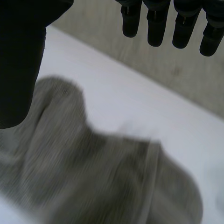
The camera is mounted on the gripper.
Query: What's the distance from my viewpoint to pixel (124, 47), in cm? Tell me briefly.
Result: Maybe 67.2 centimetres.
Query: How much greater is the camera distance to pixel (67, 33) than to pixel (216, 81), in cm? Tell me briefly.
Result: It's 20.0 centimetres deeper.
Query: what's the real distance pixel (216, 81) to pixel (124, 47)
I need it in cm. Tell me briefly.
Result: I get 33.8 centimetres.
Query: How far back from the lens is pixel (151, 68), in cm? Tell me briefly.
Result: 65.4 centimetres, roughly.
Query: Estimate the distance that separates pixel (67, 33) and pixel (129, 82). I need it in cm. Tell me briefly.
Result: About 38.5 centimetres.
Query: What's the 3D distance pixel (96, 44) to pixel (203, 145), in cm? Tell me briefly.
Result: It comes to 53.8 centimetres.
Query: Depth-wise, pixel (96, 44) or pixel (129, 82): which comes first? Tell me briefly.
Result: Closer: pixel (129, 82)
